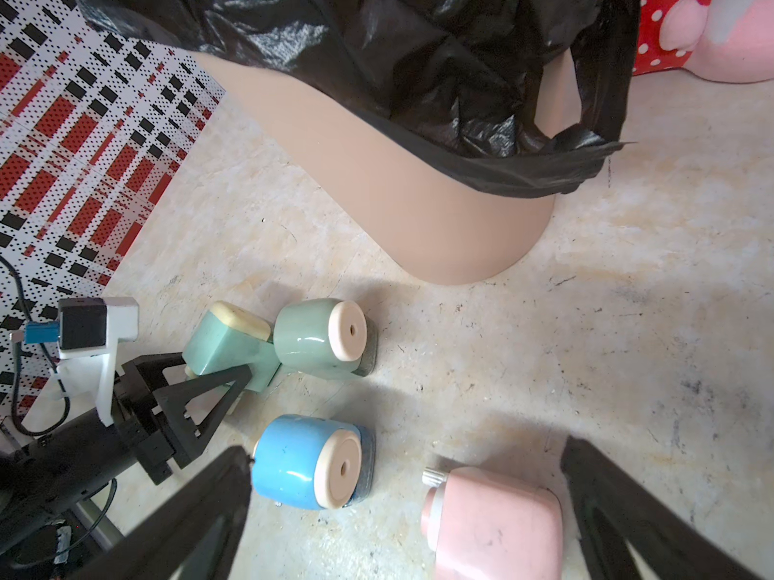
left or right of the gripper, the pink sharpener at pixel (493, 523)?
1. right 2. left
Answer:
1
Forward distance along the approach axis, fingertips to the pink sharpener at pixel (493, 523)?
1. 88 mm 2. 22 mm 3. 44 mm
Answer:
3
